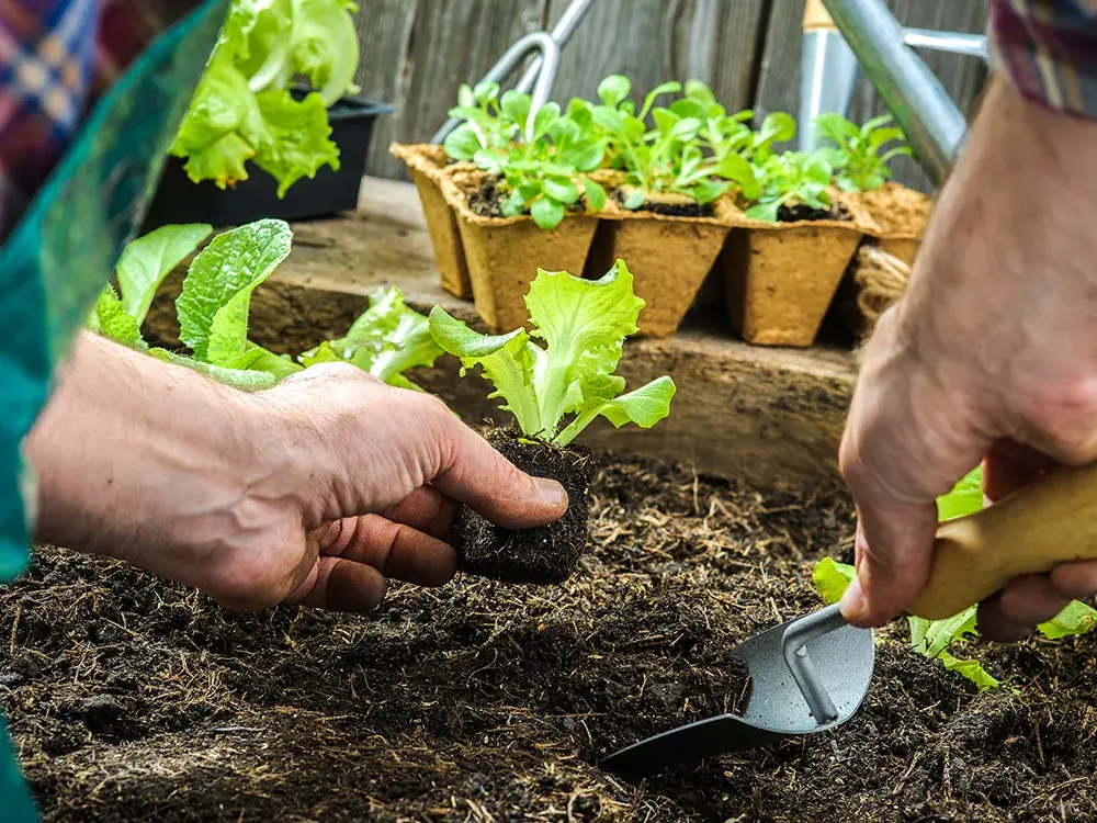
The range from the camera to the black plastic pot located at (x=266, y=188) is 92.8 centimetres.
